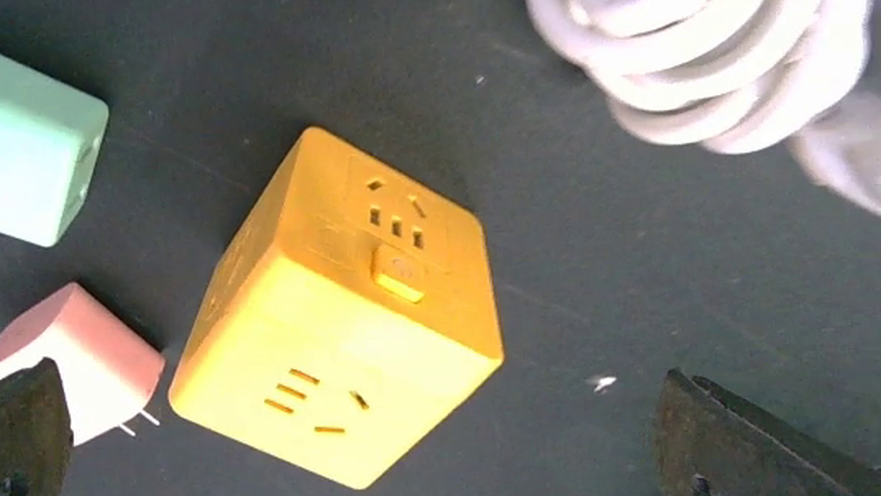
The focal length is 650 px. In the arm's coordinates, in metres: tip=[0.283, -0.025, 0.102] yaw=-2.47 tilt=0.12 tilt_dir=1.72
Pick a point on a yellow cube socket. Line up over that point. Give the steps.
Yellow cube socket: at (346, 329)
Going straight down, the gripper lands at: (384, 127)
Offset right in the picture ~ -0.006 m
Offset up in the picture ~ -0.020 m
Picture right, in the arm's axes = (cos(yaw), sin(yaw)) = (cos(-2.47), sin(-2.47)) = (-0.783, -0.622)
Picture up, in the arm's axes = (-sin(yaw), cos(yaw)) = (0.622, -0.783)
Move = offset right * picture right + offset up * picture up = -0.006 * (-0.783, -0.622) + (-0.020) * (0.622, -0.783) = (-0.008, 0.019) m
New position = tip + move = (0.283, -0.025) + (-0.008, 0.019) = (0.275, -0.006) m
Distance to move = sqrt((-0.008)**2 + 0.019**2) = 0.021 m
Already lined up (within 0.02 m)? 0.021 >= 0.02, so no
